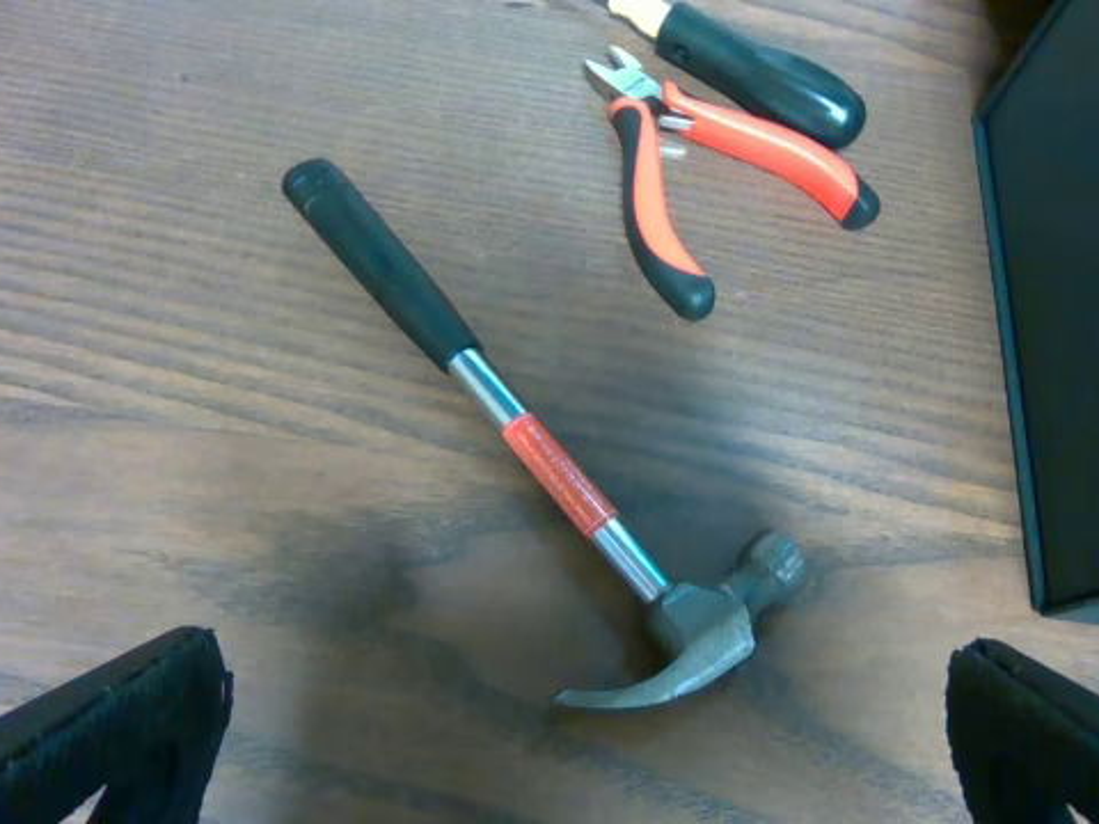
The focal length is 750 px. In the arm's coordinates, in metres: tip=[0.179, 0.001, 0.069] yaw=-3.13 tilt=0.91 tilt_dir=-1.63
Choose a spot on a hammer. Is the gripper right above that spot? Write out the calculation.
Hammer: at (701, 616)
Going straight down, the gripper lands at: (554, 718)
Offset right in the image: about 0.031 m
Offset up in the image: about 0.021 m
Image right, in the arm's axes = (cos(yaw), sin(yaw)) = (cos(-3.13), sin(-3.13)) = (-1.000, -0.012)
Image up, in the arm's axes = (-sin(yaw), cos(yaw)) = (0.012, -1.000)
Move = offset right * image right + offset up * image up = 0.031 * (-1.000, -0.012) + 0.021 * (0.012, -1.000) = (-0.031, -0.021) m
New position = tip + move = (0.179, 0.001) + (-0.031, -0.021) = (0.148, -0.020) m
Length of the move = sqrt((-0.031)^2 + (-0.021)^2) = 0.037 m
Lined up (within 0.02 m)? 0.037 >= 0.02, so no
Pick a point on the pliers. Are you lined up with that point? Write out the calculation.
Pliers: at (649, 104)
Going straight down, the gripper lands at: (554, 718)
Offset right in the image: about 0.024 m
Offset up in the image: about 0.186 m
Image right, in the arm's axes = (cos(yaw), sin(yaw)) = (cos(-3.13), sin(-3.13)) = (-1.000, -0.012)
Image up, in the arm's axes = (-sin(yaw), cos(yaw)) = (0.012, -1.000)
Move = offset right * image right + offset up * image up = 0.024 * (-1.000, -0.012) + 0.186 * (0.012, -1.000) = (-0.022, -0.186) m
New position = tip + move = (0.179, 0.001) + (-0.022, -0.186) = (0.157, -0.185) m
Length of the move = sqrt((-0.022)^2 + (-0.186)^2) = 0.187 m
Lined up (within 0.02 m)? 0.187 >= 0.02, so no
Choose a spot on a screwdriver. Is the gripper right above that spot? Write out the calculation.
Screwdriver: at (781, 88)
Going straight down, the gripper lands at: (554, 718)
Offset right in the image: about 0.067 m
Offset up in the image: about 0.191 m
Image right, in the arm's axes = (cos(yaw), sin(yaw)) = (cos(-3.13), sin(-3.13)) = (-1.000, -0.012)
Image up, in the arm's axes = (-sin(yaw), cos(yaw)) = (0.012, -1.000)
Move = offset right * image right + offset up * image up = 0.067 * (-1.000, -0.012) + 0.191 * (0.012, -1.000) = (-0.065, -0.192) m
New position = tip + move = (0.179, 0.001) + (-0.065, -0.192) = (0.114, -0.191) m
Length of the move = sqrt((-0.065)^2 + (-0.192)^2) = 0.203 m
Lined up (within 0.02 m)? 0.203 >= 0.02, so no
